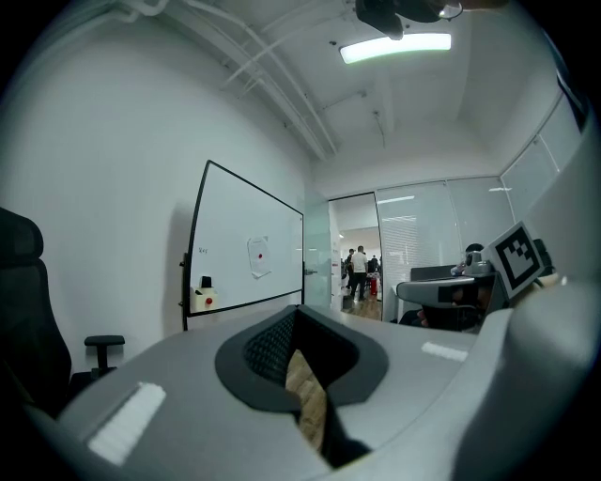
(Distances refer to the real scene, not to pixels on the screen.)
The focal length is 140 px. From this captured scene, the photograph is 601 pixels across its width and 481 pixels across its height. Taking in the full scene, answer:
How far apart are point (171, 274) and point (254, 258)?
581mm

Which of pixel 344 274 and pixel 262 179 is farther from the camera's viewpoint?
pixel 344 274

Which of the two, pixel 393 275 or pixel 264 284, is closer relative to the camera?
pixel 264 284

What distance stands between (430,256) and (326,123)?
290.6cm

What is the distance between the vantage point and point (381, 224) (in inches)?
82.92

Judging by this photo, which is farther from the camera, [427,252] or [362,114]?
[362,114]

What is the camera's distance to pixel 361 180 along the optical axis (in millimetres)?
2440

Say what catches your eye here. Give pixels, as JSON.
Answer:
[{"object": "strip light", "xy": [394, 46]}]

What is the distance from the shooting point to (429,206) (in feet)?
5.610

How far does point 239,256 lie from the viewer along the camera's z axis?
0.885 metres

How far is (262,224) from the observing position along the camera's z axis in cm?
109.8

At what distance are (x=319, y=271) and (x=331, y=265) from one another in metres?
0.581

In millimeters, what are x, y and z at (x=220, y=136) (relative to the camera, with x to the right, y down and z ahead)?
(-780, -994, 1090)

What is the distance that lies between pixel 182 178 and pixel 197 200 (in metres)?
0.417

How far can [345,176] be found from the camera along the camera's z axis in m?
2.621

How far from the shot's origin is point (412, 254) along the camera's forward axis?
1.794 metres

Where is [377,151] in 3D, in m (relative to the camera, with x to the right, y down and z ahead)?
(1.511, -1.719, 2.333)

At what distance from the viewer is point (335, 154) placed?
2.781 metres
